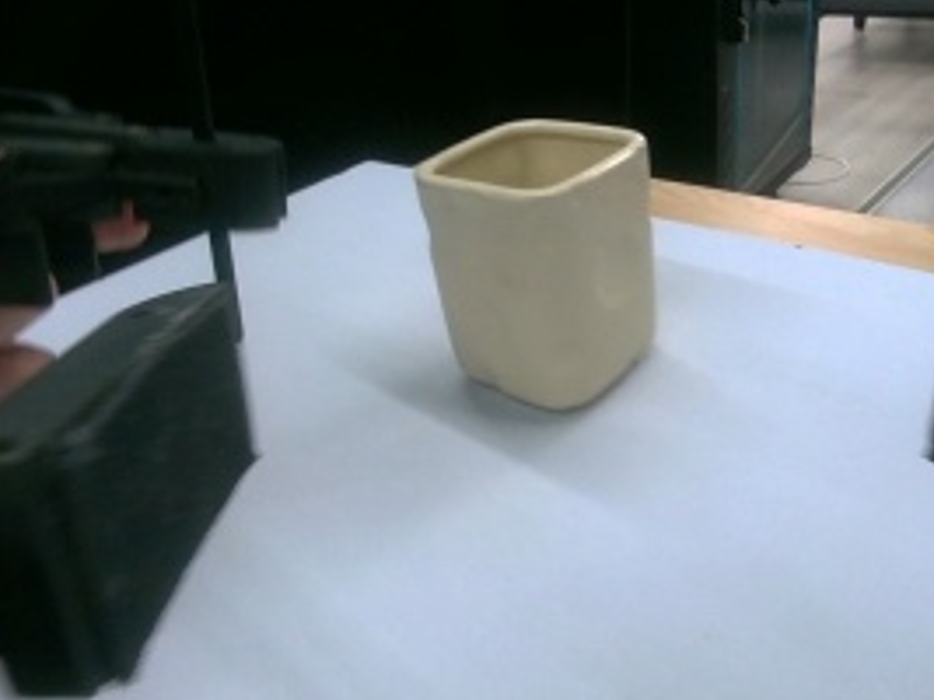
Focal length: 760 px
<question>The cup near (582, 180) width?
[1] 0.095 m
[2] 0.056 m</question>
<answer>1</answer>
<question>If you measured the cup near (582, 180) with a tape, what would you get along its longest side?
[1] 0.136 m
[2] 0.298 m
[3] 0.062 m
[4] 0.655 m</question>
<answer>1</answer>
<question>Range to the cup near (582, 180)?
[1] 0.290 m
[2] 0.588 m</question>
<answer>1</answer>
